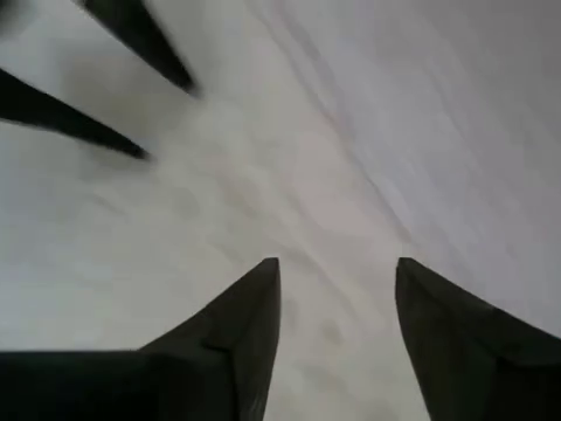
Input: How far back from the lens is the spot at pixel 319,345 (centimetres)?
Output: 18.5 cm.
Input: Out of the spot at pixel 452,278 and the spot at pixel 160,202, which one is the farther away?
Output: The spot at pixel 160,202.
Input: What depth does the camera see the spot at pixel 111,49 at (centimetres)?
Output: 24.7 cm.
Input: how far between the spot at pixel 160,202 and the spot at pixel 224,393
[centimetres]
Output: 16.2 cm.
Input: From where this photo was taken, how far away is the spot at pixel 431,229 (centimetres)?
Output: 19.3 cm.
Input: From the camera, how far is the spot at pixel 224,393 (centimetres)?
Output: 6.9 cm.
